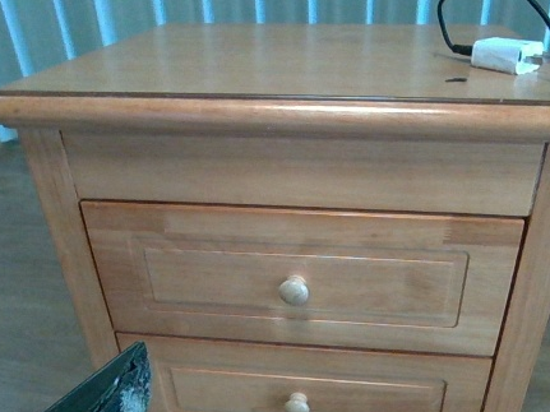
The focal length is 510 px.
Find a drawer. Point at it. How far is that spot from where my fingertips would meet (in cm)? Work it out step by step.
Where the fingertips would meet: at (346, 355), depth: about 10.0 cm
Drawer: at (387, 279), depth: about 44.0 cm
Forward = object depth - fingertip depth = 44.0 - 10.0 = 34.0 cm
Right of the fingertips: about 6.2 cm
Down from the fingertips: about 1.1 cm
Total distance = sqrt(forward^2 + right^2 + down^2) = sqrt(34.0^2 + 6.2^2 + 1.1^2) = 34.6 cm
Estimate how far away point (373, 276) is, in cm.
44.0
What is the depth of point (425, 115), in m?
0.351
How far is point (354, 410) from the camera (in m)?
0.534
